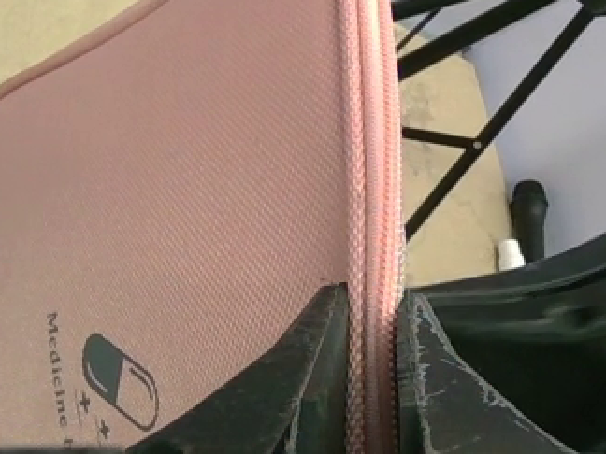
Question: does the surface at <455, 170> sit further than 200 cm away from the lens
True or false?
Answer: false

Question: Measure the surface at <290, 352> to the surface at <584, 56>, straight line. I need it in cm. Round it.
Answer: 92

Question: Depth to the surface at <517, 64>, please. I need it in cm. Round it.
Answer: 98

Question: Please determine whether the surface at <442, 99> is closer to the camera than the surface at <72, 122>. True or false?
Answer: false

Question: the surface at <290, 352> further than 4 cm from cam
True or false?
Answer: true

